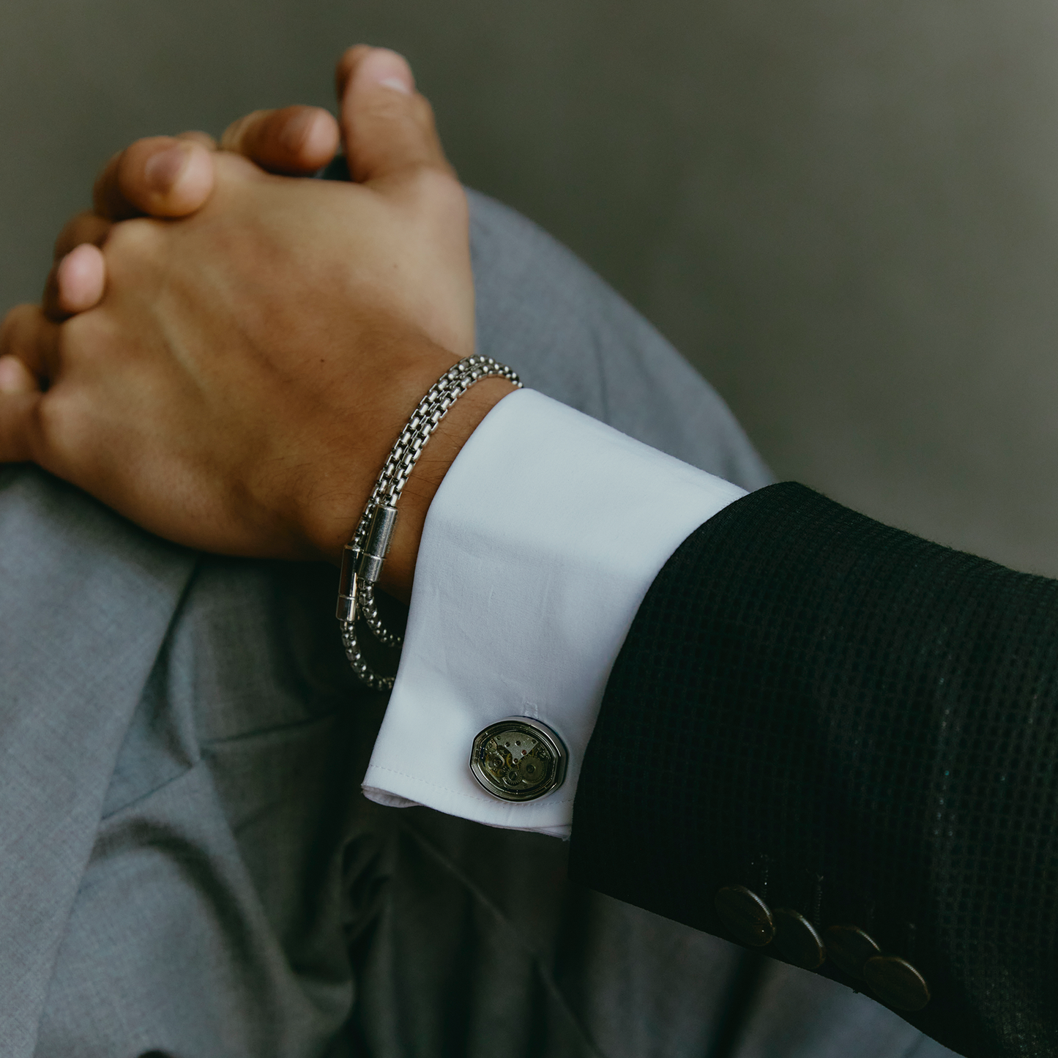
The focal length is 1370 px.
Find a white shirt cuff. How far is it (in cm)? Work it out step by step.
Location: (529, 597)
Endpoints: (427, 803), (608, 428)
Apparent span = √((608 - 427)² + (803 - 428)²) = 416 px
Real span ≈ 9.2 cm
Depth = focal length × real span / apparent span = 1370 × 9.2 / 416 = 30.3 cm
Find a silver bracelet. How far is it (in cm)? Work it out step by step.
Location: (385, 514)
Endpoints: (347, 657), (465, 359)
Apparent span = √((465 - 347)² + (657 - 359)²) = 321 px
Real span ≈ 7.6 cm
Depth = focal length × real span / apparent span = 1370 × 7.6 / 321 = 32.4 cm
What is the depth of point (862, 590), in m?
0.28
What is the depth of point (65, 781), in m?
0.32
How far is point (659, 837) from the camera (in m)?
0.28
